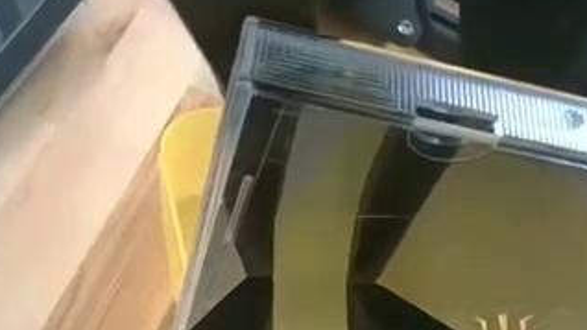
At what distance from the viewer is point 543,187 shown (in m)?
0.091

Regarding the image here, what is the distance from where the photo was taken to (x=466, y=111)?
3.35 inches

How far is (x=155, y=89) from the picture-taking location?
1.019 ft

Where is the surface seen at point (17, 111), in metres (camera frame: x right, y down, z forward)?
(-0.133, -0.026, 0.282)

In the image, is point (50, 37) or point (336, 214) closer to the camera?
point (336, 214)

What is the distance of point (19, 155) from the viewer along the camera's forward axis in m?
0.273

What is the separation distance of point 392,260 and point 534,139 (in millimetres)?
29

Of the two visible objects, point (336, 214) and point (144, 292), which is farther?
point (144, 292)

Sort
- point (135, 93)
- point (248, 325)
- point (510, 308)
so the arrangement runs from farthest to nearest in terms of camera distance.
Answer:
1. point (135, 93)
2. point (510, 308)
3. point (248, 325)

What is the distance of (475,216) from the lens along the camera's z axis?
0.310 ft

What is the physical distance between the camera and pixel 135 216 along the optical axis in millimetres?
276

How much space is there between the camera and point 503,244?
0.323ft

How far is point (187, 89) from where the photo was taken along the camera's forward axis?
0.316m

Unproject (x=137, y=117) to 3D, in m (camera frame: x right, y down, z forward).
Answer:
(-0.079, -0.024, 0.300)

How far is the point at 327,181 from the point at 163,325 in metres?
0.193

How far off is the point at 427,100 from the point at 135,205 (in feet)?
0.713

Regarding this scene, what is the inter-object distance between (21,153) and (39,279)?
0.062 metres

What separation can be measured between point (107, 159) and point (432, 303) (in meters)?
0.213

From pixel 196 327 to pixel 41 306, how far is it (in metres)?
0.196

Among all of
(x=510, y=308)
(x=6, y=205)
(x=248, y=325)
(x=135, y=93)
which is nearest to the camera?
(x=248, y=325)

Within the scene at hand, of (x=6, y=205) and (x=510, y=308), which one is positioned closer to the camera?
(x=510, y=308)

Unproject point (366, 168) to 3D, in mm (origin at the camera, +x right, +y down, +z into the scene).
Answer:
(10, 1, 87)

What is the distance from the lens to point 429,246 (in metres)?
0.098
